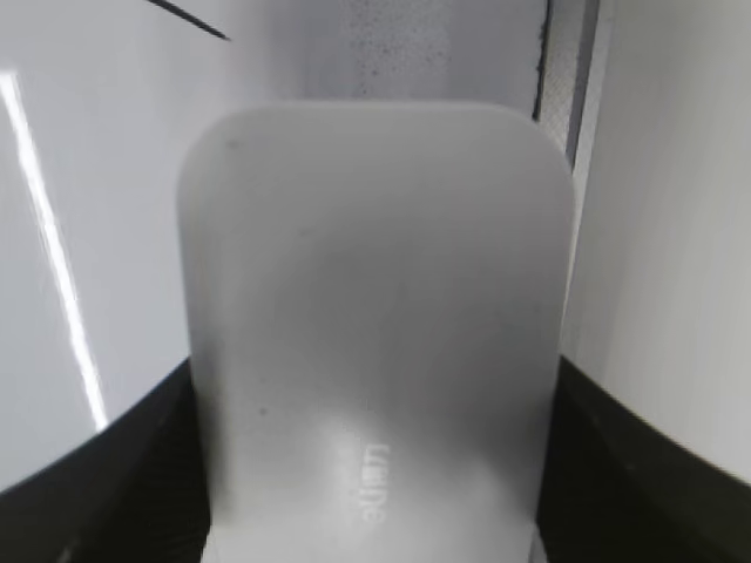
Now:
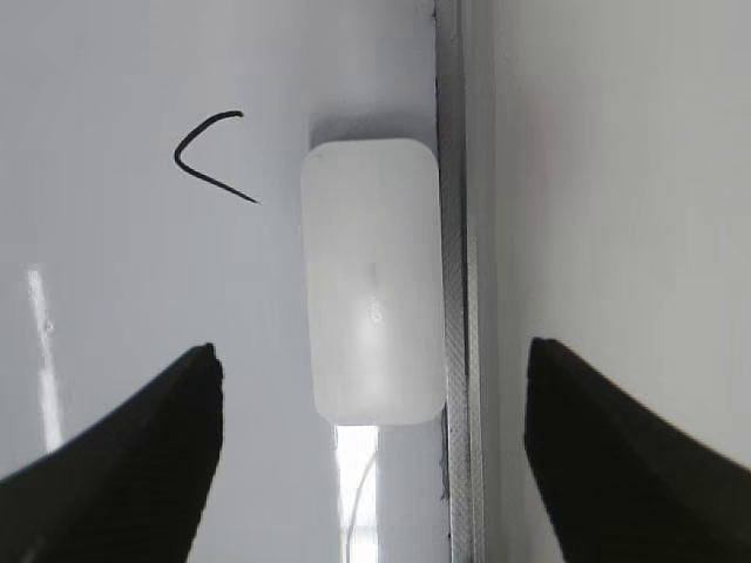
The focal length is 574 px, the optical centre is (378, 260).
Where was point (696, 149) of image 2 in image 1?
out of view
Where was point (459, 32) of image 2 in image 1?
out of view
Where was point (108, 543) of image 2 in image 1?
on the gripper
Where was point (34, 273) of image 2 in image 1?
out of view
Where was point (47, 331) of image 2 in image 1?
out of view
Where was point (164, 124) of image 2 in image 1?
out of view
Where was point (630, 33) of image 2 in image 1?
out of view
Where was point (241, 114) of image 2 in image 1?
out of view
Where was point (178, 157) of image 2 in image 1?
out of view
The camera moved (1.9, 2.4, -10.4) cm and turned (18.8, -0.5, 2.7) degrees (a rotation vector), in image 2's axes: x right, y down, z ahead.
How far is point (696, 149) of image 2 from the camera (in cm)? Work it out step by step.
Same point in image 1: out of view, so can't triangulate
Depth by eye ≈ 28.9 cm
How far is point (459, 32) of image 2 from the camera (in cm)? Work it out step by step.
Same point in image 1: out of view, so can't triangulate
Depth by eye ≈ 28.3 cm
